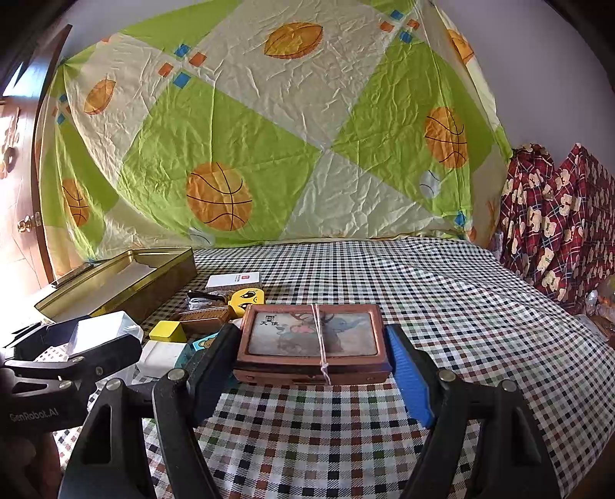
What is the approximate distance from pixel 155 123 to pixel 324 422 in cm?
62.8

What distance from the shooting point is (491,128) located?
438 millimetres

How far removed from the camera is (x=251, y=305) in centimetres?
12.2

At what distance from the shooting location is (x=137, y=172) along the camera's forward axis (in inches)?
16.80

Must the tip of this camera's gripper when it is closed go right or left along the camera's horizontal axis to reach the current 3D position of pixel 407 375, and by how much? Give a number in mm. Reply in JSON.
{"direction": "right", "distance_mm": 35}

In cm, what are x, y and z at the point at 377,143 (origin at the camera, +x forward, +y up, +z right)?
(45.0, 26.1, 14.5)

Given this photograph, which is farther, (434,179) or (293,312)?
(434,179)

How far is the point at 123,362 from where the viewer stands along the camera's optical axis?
0.315 ft

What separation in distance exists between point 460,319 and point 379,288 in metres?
0.124

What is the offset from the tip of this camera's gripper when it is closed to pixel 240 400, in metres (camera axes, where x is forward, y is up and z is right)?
(0.026, -0.069, -0.055)

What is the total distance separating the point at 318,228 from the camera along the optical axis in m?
0.517

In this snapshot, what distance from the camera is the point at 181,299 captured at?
0.314 meters

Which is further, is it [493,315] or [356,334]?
[493,315]

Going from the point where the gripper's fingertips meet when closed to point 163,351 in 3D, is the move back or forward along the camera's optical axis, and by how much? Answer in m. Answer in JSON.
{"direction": "forward", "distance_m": 0.047}

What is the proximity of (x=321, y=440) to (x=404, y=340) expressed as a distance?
3.70 inches

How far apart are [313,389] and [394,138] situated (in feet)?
1.649

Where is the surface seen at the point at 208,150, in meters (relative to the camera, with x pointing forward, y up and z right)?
(0.432, 0.245, -0.218)

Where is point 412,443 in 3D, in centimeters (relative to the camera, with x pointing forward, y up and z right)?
(10.9, -11.6, 6.6)

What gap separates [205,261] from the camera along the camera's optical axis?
1.531 feet

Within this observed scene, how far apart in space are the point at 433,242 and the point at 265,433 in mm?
492

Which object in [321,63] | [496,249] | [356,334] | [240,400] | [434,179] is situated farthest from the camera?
[496,249]

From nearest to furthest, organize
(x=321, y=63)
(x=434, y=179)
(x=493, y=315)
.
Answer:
1. (x=493, y=315)
2. (x=321, y=63)
3. (x=434, y=179)

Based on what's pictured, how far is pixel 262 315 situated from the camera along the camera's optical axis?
11.7cm

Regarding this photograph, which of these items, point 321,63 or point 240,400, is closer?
point 240,400

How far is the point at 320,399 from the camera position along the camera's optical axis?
15.7 centimetres

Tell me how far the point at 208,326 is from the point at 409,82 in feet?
2.026

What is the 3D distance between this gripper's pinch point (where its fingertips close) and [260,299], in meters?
0.130
